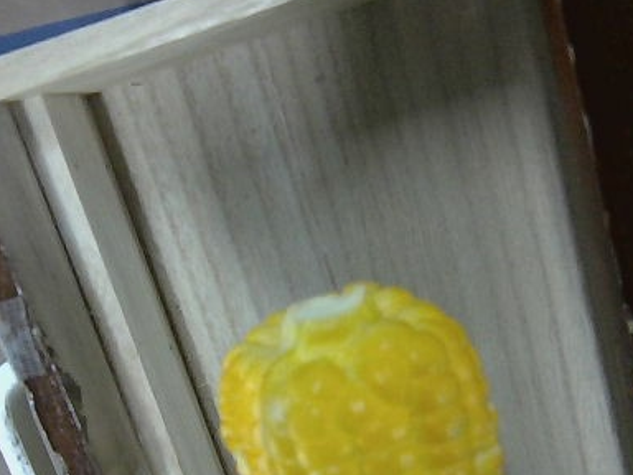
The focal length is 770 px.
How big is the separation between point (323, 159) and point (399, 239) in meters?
0.034

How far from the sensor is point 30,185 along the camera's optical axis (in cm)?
19.4

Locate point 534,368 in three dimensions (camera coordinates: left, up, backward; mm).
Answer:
(-70, -42, -246)

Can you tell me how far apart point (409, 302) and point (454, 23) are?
0.381ft

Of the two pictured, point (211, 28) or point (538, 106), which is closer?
point (211, 28)

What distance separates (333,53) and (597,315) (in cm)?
11.5

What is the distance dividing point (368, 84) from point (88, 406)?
0.388 ft

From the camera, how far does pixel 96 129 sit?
0.744ft

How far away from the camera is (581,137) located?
0.154 metres

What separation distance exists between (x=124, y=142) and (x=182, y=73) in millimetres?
27

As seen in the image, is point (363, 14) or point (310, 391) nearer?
point (310, 391)

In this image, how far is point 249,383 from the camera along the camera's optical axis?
0.129 metres

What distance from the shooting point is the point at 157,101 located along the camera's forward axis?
0.752 feet

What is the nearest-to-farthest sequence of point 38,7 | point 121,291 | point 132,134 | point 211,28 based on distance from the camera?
point 211,28 < point 121,291 < point 132,134 < point 38,7

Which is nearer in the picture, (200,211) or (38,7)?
(200,211)

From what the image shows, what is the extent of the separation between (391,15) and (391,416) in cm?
13.8

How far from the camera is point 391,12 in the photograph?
0.223 metres

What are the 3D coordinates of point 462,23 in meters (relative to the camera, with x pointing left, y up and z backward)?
(-0.041, 0.060, -0.223)

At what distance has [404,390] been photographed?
0.121 meters

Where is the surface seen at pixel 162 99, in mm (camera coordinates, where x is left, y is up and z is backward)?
(45, 40, -229)

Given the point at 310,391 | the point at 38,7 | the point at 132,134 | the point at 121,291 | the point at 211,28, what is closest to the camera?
the point at 310,391

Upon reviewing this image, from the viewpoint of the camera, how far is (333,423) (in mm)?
119

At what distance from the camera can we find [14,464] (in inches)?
9.00
